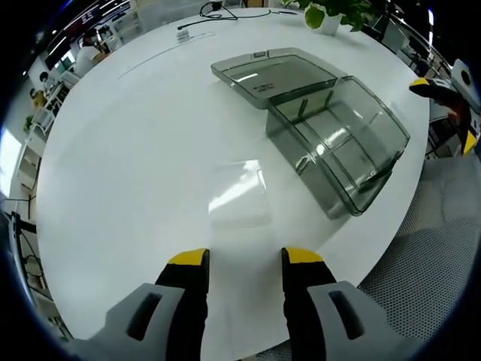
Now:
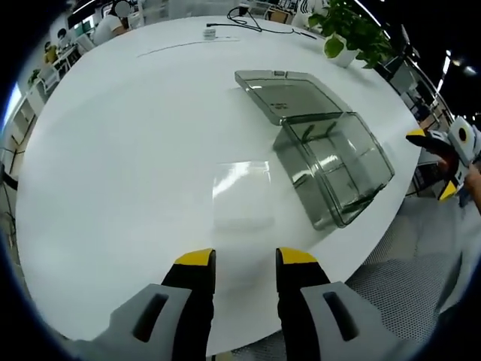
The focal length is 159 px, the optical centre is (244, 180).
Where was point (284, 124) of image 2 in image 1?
[269, 107]
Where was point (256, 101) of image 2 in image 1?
[237, 90]
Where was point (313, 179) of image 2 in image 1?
[313, 163]
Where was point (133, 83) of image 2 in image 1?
[118, 106]
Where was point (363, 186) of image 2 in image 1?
[378, 157]
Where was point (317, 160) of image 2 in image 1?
[321, 138]
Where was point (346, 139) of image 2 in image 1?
[349, 107]
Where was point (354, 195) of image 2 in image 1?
[370, 168]
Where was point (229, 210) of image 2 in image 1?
[228, 213]
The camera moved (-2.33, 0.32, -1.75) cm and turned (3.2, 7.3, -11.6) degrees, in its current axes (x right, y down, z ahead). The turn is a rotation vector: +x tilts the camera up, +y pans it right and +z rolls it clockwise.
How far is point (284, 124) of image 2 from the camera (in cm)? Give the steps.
Match in image 1: (269, 107)
Lens distortion: too large to triangulate
Estimated depth ≈ 14.7 cm
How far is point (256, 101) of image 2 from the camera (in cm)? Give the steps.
Match in image 1: (237, 90)
Lens distortion: too large to triangulate
Estimated depth ≈ 17.8 cm
